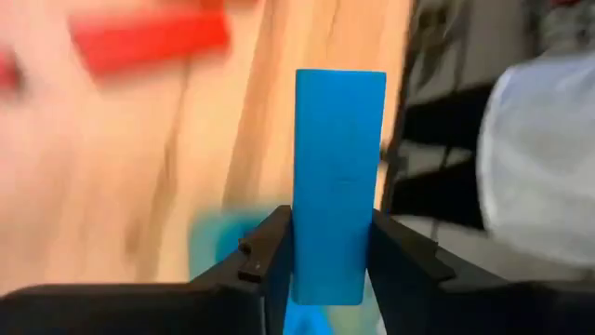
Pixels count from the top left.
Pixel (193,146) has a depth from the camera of 209 millimetres.
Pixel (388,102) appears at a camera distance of 341 millimetres.
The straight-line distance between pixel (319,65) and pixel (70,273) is 239 millimetres.
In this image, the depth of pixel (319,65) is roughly 276 millimetres.
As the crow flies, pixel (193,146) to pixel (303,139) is 143 millimetres.
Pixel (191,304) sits 34 millimetres from the camera.
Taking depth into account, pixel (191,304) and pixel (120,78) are 188 millimetres apart.
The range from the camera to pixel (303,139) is 86 millimetres.
